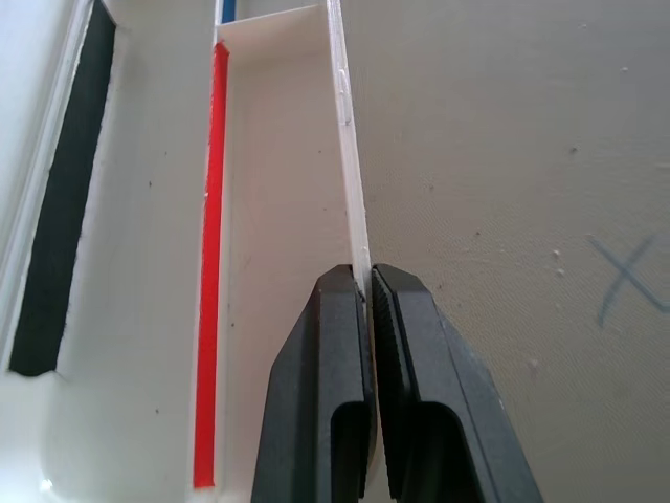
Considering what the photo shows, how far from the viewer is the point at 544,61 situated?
0.15 metres

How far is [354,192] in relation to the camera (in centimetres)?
11.2

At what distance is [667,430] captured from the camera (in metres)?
0.09

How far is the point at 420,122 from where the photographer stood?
145mm

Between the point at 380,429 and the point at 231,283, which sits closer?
the point at 380,429

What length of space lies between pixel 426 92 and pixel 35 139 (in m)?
0.13

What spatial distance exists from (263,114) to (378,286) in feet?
0.27

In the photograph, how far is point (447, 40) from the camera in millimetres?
163

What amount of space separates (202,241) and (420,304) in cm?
7.5

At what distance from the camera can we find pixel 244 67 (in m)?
0.14

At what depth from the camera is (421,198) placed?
0.13 m

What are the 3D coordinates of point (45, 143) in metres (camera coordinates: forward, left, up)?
(0.121, 0.086, 0.033)

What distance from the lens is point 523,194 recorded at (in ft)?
0.42

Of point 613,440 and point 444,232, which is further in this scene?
point 444,232

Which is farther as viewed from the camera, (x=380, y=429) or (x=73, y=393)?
(x=73, y=393)

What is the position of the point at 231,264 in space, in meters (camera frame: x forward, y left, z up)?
(0.120, 0.030, -0.003)

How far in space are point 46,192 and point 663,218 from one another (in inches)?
6.95

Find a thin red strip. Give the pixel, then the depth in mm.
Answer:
(215, 261), 121 mm
